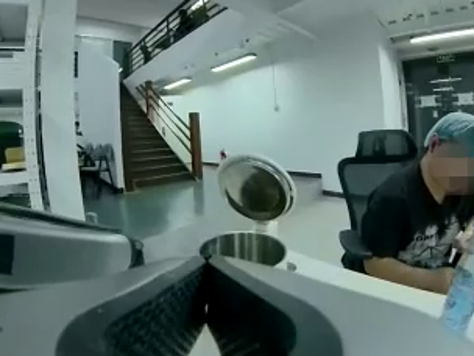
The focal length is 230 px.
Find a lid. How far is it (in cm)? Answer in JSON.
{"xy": [258, 188], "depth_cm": 35.4}
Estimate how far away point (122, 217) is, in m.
2.69
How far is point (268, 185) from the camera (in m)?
0.34
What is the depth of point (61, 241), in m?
0.10
